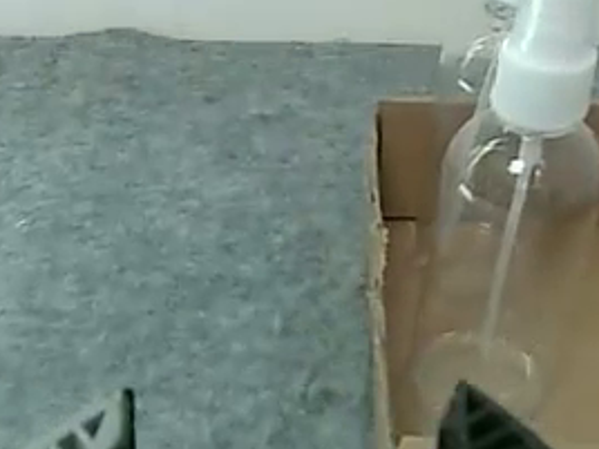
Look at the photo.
[INFO] measured depth of point (347, 340): 13.7 in
[INFO] lens-to-point (195, 99) distance: 18.4 in
[INFO] Euclidean point (296, 220)–point (573, 115): 6.4 in
